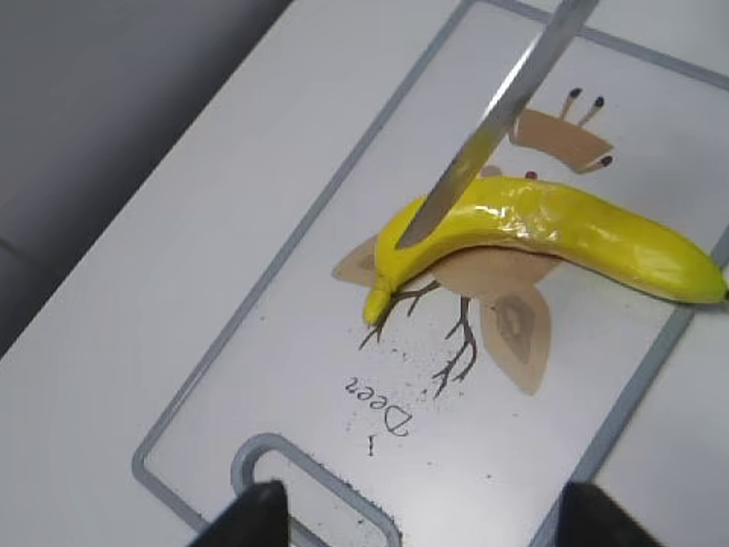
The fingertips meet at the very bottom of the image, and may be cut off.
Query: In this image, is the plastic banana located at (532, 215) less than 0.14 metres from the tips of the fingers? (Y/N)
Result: N
